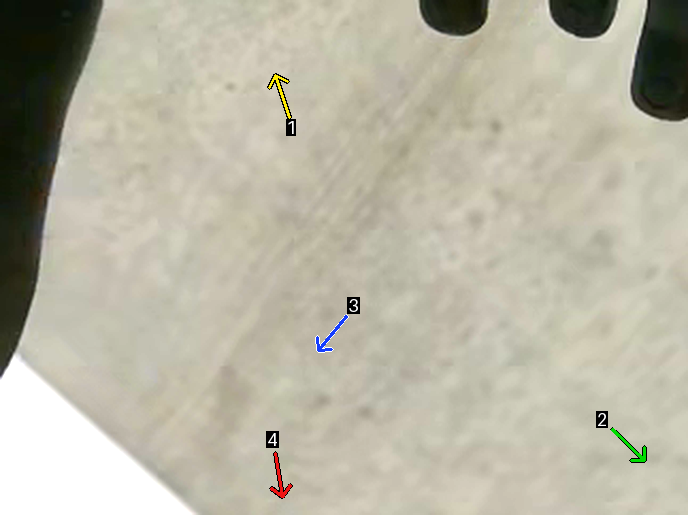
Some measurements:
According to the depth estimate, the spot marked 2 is 24.9 inches from the camera.
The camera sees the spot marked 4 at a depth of 28.2 inches.
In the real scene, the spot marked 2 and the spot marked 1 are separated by 17.5 inches, point to point.
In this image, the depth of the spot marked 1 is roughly 29.4 inches.
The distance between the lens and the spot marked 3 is 28.2 inches.
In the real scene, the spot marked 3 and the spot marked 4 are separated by 5.1 inches, point to point.
